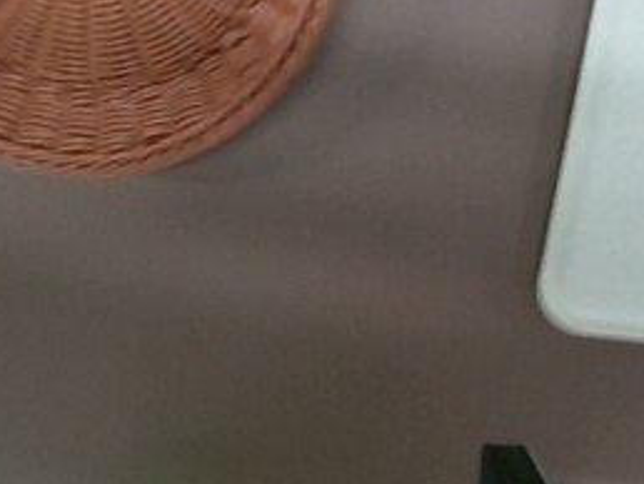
Tell me how far into the scene the surface at (405, 410) sits, measured from the camera. Reply in plain English.
65.4 cm.
How far is the surface at (193, 28) from where the picture was taken? Reply in plain English.
Approximately 54.3 cm.
Find the distance between the surface at (91, 308) and the camera. Reply in plain English.
Maybe 63.2 cm.
Is the surface at (118, 355) farther from the camera than the surface at (53, 83), or is it the other way around? Reply in plain English.
The more distant is the surface at (118, 355).
Check: the surface at (403, 13) nearer than 100 cm to camera?
yes
